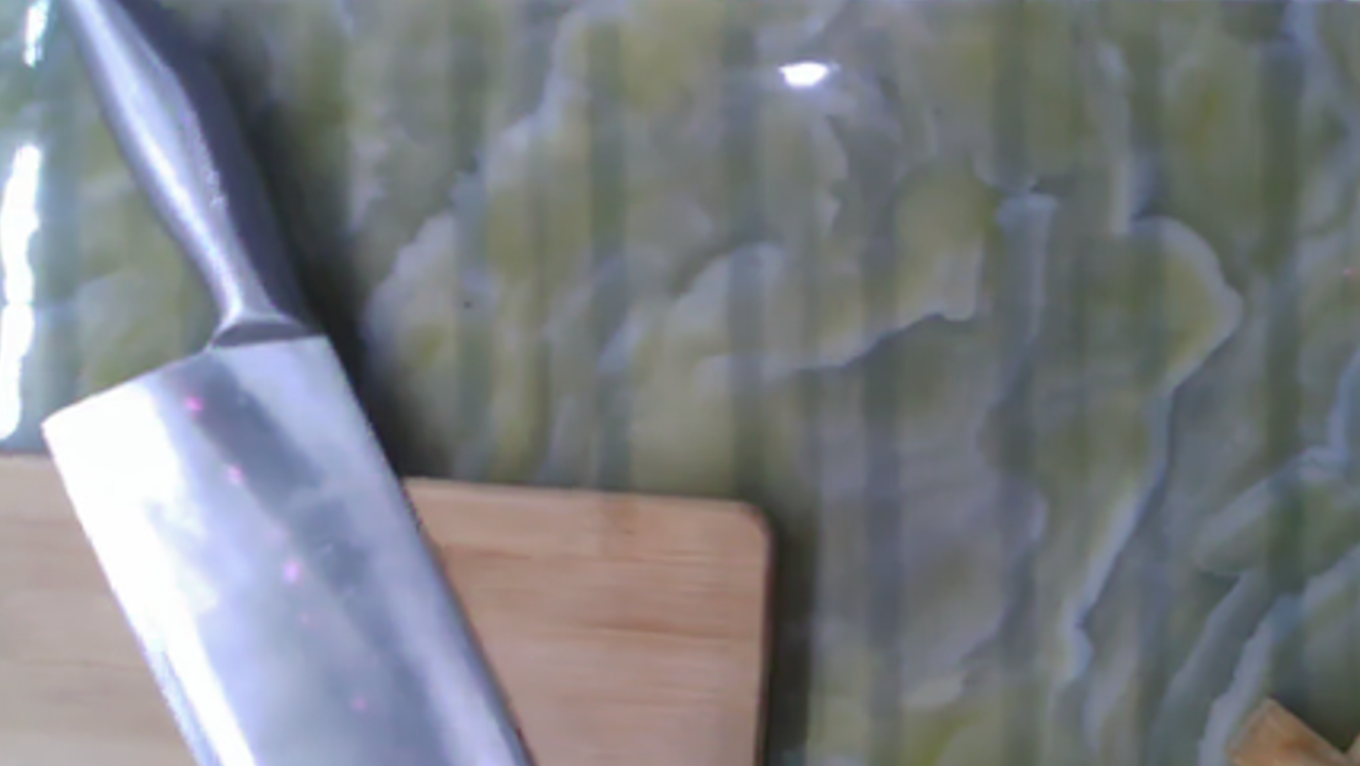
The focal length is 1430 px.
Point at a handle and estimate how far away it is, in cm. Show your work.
Pixel: (160, 93)
Edges: (138, 174), (236, 128)
Size in pixels = √((236 - 138)² + (174 - 128)²) = 108 px
Actual size ≈ 2.9 cm
Depth = focal length · actual size / size in pixels = 1430 · 2.9 / 108 = 38.4 cm
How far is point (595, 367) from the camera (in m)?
0.422
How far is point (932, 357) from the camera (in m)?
0.423
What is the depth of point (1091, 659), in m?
0.424
